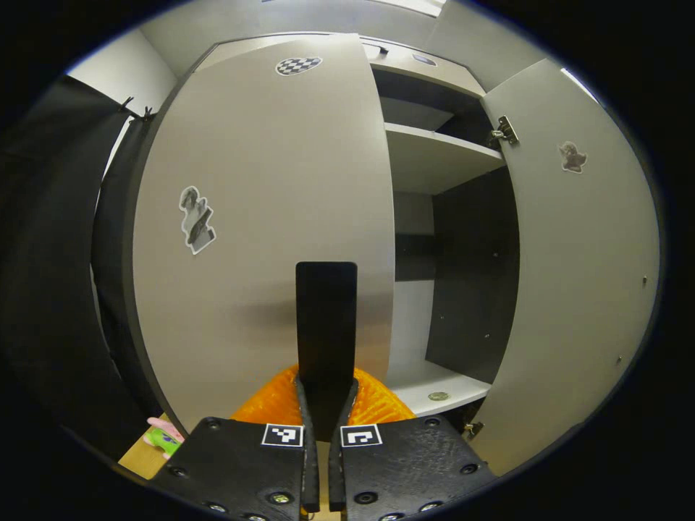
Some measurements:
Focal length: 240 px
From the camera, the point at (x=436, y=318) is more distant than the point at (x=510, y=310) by 22.5 cm.
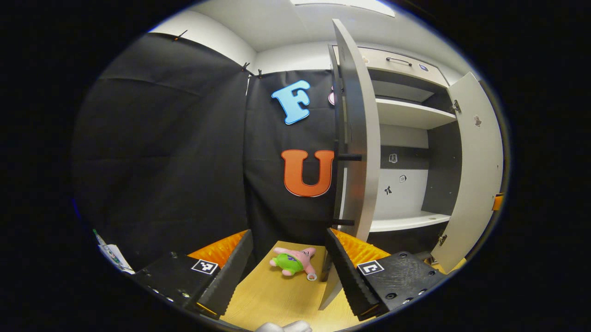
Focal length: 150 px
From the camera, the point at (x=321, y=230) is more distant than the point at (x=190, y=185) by 29.0 cm.
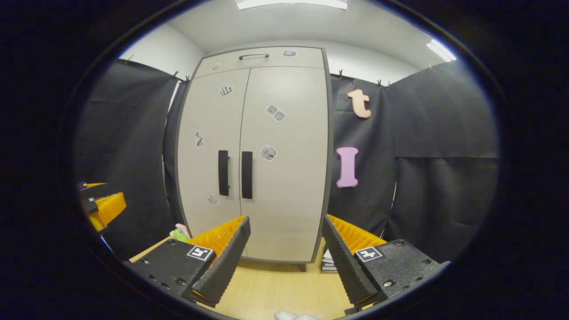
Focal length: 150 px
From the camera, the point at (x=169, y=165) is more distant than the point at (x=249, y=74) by 44.1 cm.
